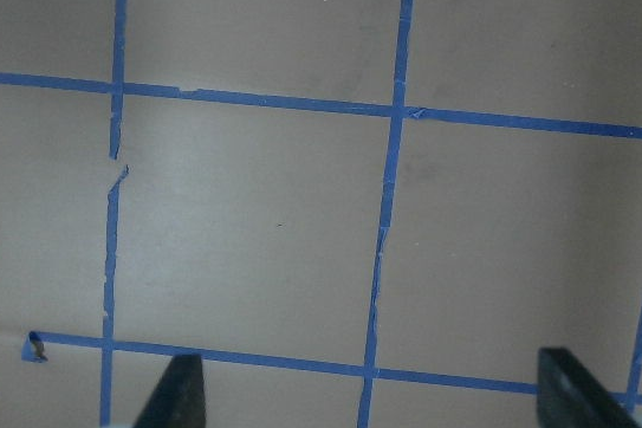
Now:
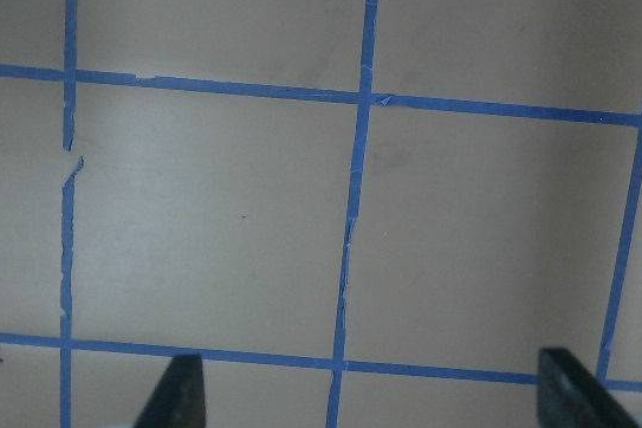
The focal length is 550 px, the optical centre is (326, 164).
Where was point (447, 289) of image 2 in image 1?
[477, 299]
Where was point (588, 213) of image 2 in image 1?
[619, 226]
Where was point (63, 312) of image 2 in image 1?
[105, 314]
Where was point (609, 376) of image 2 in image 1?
[640, 391]
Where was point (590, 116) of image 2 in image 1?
[621, 130]
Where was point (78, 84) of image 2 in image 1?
[125, 96]
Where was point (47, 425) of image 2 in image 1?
[87, 423]
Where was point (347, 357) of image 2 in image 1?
[378, 365]
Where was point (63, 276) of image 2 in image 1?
[106, 279]
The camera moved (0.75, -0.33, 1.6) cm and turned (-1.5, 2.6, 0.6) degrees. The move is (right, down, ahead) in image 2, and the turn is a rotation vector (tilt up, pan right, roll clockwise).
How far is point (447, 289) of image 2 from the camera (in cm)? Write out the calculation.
In image 1: (477, 299)
Lens distortion: small
With the camera's turn undone = (477, 299) rotated by (1.5, -2.6, -0.6) degrees = (451, 281)
Parallax in y = 281 - 289 = -8 px, too small to triangulate
Estimated depth ≈ 48.8 cm
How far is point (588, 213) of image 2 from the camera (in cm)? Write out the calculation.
In image 1: (619, 226)
Lens distortion: small
With the camera's turn undone = (619, 226) rotated by (1.5, -2.6, -0.6) degrees = (588, 207)
Parallax in y = 207 - 213 = -6 px, too small to triangulate
Estimated depth ≈ 47.7 cm
